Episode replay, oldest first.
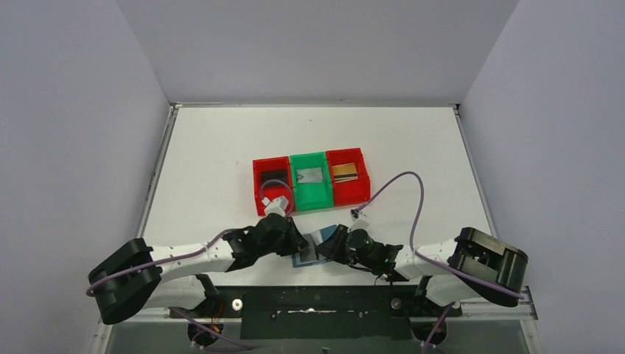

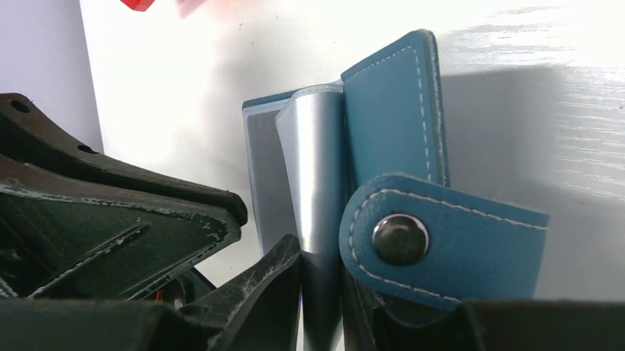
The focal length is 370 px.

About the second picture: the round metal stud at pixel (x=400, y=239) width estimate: 12mm.
